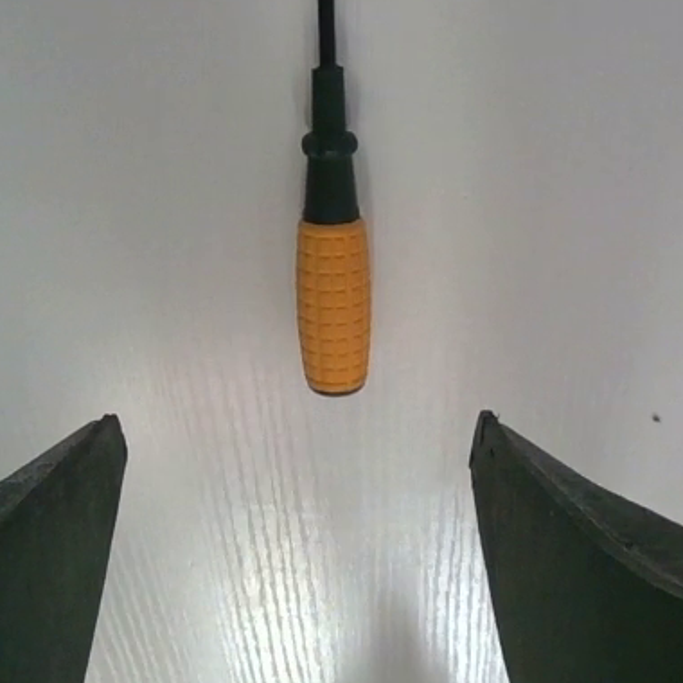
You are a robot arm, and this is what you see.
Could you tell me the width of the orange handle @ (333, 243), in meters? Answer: 0.021 meters
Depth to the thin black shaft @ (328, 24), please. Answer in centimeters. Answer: 20.5 centimeters
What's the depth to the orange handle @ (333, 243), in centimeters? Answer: 22.1 centimeters
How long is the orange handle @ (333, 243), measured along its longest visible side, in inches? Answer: 2.1 inches
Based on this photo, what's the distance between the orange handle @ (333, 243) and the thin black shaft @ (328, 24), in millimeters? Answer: 58 millimeters
